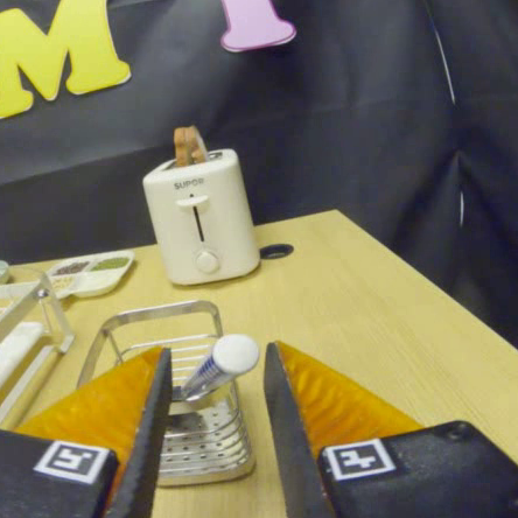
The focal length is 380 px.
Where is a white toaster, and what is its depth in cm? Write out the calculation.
Pixel: (196, 191)
Opposite edges: (155, 229), (249, 208)
Size in the image = √((249 - 155)² + (229 - 208)²) = 96 px
Physical size ≈ 11.4 cm
Depth = focal length × physical size / size in the image = 380 × 11.4 / 96 = 45.1 cm
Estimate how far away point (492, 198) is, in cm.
64.7
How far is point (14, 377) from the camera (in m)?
0.27
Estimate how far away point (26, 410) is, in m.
0.23
